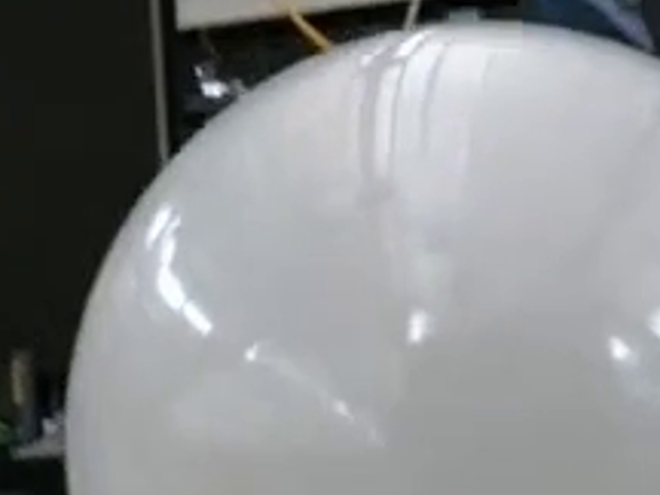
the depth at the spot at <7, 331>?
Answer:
3.39 m
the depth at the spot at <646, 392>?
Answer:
0.07 m
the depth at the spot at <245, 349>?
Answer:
0.07 m
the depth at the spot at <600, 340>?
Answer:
0.07 m
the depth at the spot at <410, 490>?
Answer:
0.07 m
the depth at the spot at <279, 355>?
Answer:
0.07 m
